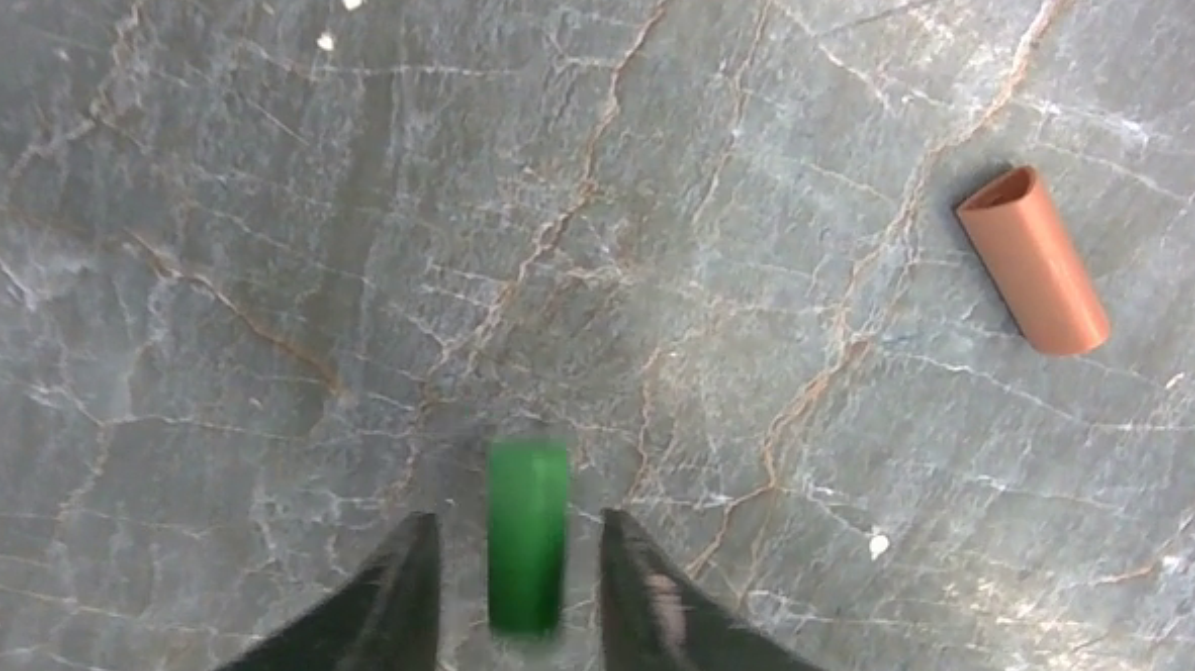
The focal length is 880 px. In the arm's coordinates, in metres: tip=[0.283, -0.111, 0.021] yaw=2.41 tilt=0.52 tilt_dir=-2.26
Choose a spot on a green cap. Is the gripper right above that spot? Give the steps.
Green cap: at (526, 463)
Spot straight below the gripper: (519, 530)
Error right in the picture: about 0.001 m
Error up in the picture: about 0.013 m
Picture right, in the arm's axes = (cos(yaw), sin(yaw)) = (cos(2.41), sin(2.41)) = (-0.744, 0.668)
Picture up, in the arm's axes = (-sin(yaw), cos(yaw)) = (-0.668, -0.744)
Move = error right * picture right + error up * picture up = 0.001 * (-0.744, 0.668) + 0.013 * (-0.668, -0.744) = (-0.009, -0.009) m
Target = tip + move = (0.283, -0.111) + (-0.009, -0.009) = (0.274, -0.120) m
Distance to move = sqrt((-0.009)^2 + (-0.009)^2) = 0.013 m
Lined up (within 0.02 m)? 0.013 < 0.02, so yes
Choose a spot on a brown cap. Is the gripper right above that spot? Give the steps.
Brown cap: at (1007, 217)
Spot straight below the gripper: (519, 530)
Error right in the picture: about 0.075 m
Error up in the picture: about 0.053 m
Picture right, in the arm's axes = (cos(yaw), sin(yaw)) = (cos(2.41), sin(2.41)) = (-0.744, 0.668)
Picture up, in the arm's axes = (-sin(yaw), cos(yaw)) = (-0.668, -0.744)
Move = error right * picture right + error up * picture up = 0.075 * (-0.744, 0.668) + 0.053 * (-0.668, -0.744) = (-0.091, 0.011) m
Target = tip + move = (0.283, -0.111) + (-0.091, 0.011) = (0.192, -0.100) m
Distance to move = sqrt((-0.091)^2 + 0.011^2) = 0.092 m
Lined up (within 0.02 m)? 0.092 >= 0.02, so no
